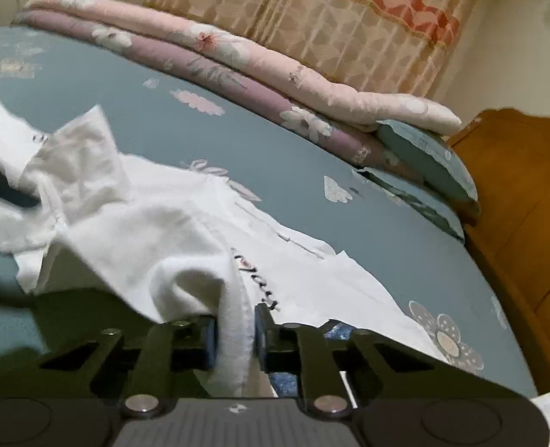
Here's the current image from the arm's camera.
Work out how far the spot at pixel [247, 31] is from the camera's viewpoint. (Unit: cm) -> 215.4
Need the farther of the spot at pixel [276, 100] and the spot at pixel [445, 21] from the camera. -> spot at pixel [445, 21]
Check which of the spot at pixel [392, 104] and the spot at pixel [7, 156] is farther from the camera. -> spot at pixel [392, 104]
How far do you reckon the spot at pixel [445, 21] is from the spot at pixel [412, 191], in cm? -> 185.2
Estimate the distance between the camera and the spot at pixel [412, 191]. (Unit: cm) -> 97.1
